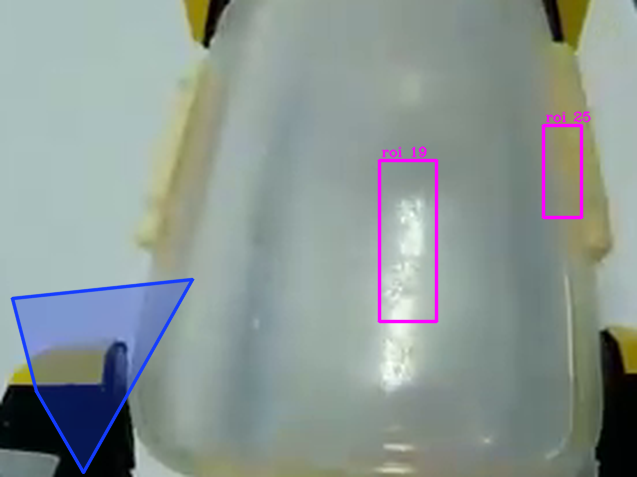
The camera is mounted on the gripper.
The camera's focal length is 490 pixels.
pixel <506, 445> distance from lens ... 145 mm.
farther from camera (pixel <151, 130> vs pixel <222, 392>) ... Pixel <151, 130>.
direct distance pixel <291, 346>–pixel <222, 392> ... 31 mm.
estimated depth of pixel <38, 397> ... 83 mm.
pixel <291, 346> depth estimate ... 170 mm.
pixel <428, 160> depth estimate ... 178 mm.
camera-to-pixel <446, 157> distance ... 177 mm.
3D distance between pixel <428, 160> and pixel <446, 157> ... 7 mm.
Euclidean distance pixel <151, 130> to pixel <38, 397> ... 174 mm.
